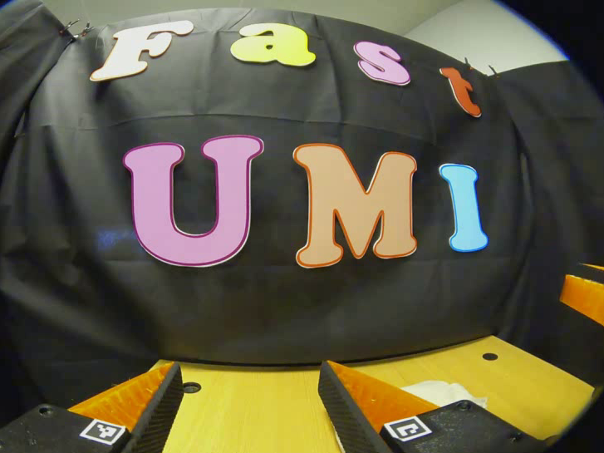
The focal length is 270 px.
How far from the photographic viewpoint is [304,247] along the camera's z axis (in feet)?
1.89

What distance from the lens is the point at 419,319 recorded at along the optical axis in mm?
650

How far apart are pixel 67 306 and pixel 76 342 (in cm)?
12.3

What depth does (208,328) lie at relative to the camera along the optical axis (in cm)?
54.8

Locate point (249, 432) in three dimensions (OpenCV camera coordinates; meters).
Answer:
(-0.072, 0.421, 0.338)

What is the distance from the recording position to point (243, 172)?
520mm

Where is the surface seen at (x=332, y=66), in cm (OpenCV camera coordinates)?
(11.5, -52.4, 63.8)

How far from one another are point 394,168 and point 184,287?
0.59 m

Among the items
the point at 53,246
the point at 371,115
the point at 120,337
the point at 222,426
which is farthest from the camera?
the point at 371,115

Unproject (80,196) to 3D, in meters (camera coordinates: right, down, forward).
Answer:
(-0.492, -0.094, 0.446)

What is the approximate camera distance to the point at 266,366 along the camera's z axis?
0.61 metres

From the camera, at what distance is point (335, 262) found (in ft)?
1.97

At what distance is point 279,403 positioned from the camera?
1.463ft

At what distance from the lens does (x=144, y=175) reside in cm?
48.2

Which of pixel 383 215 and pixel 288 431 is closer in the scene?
pixel 288 431

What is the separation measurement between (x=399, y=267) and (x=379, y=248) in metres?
0.08

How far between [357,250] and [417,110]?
1.740 feet

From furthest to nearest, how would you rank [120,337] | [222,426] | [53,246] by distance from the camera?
[120,337] → [53,246] → [222,426]

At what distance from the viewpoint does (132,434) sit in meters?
0.05

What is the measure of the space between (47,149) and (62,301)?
455 millimetres

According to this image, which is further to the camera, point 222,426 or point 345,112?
point 345,112

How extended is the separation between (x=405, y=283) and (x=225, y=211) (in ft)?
1.60

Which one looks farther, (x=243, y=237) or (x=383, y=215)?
(x=383, y=215)
